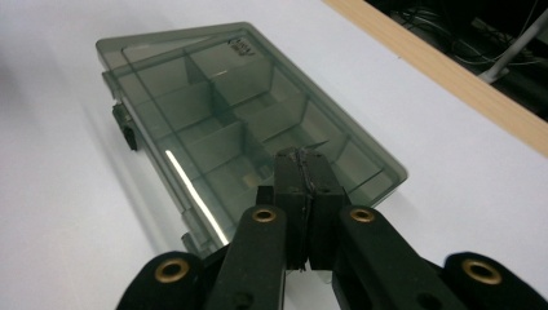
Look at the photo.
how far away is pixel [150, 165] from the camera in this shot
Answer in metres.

roughly 0.220 m

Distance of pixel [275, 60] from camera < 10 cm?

no

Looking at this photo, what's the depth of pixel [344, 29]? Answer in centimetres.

roughly 36.1 cm

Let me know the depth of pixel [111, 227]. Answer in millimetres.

roughly 191 mm

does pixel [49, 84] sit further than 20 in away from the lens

no

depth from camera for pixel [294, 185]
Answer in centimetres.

roughly 8.2 cm

